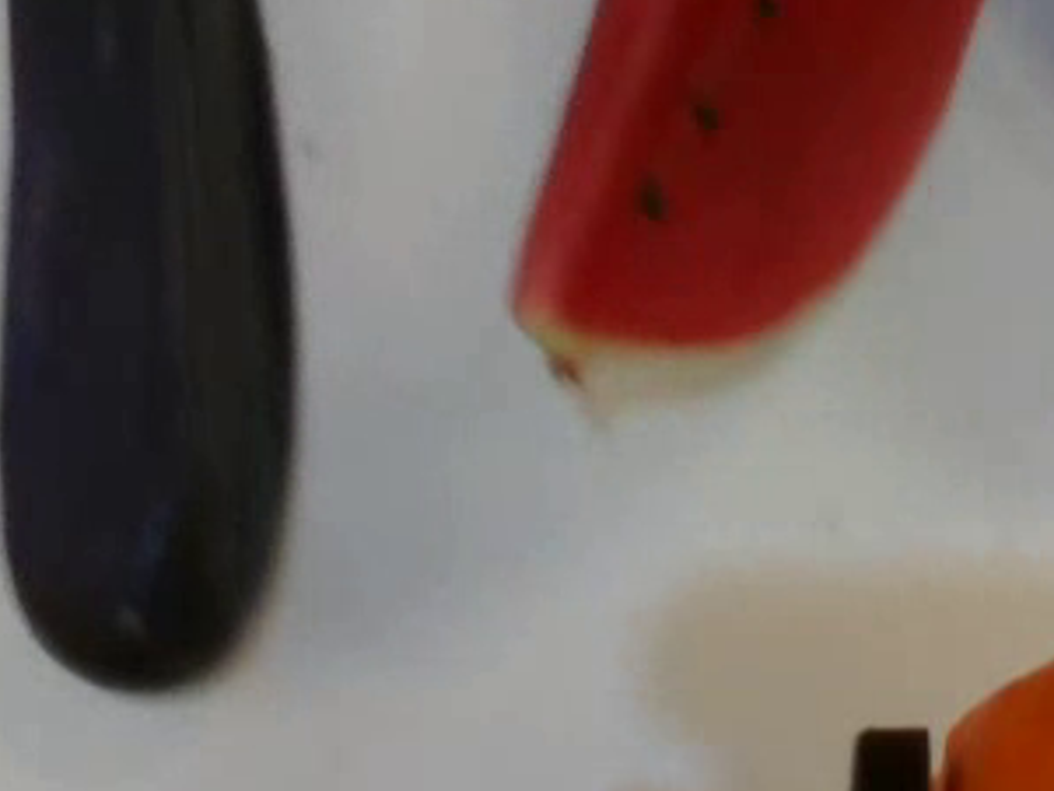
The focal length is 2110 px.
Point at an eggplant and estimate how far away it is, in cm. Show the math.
Pixel: (152, 271)
Opposite edges: (12, 158), (279, 155)
Apparent span = √((279 − 12)² + (158 − 155)²) = 267 px
Physical span ≈ 4.3 cm
Depth = focal length × physical span ÷ apparent span = 2110 × 4.3 ÷ 267 = 34.0 cm
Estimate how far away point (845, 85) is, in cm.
30.9
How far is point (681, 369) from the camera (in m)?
0.352
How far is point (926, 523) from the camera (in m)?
0.341
